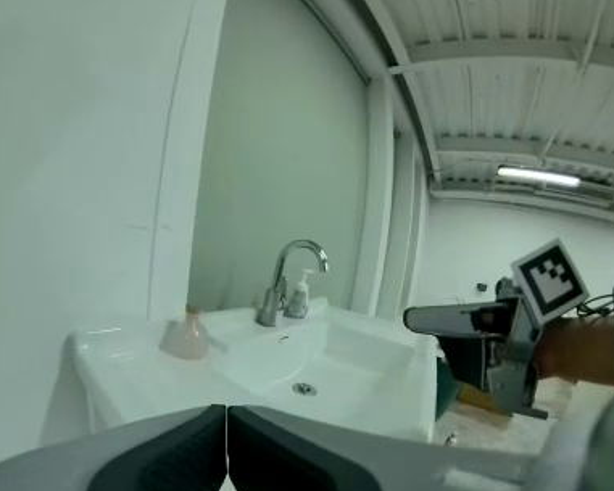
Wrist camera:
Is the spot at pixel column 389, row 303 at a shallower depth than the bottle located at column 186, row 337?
no
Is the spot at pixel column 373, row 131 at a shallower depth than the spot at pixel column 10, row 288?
no
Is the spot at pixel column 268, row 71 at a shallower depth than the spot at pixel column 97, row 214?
no
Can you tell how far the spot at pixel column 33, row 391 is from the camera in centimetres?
19.3
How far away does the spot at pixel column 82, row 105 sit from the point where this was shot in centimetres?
28.5
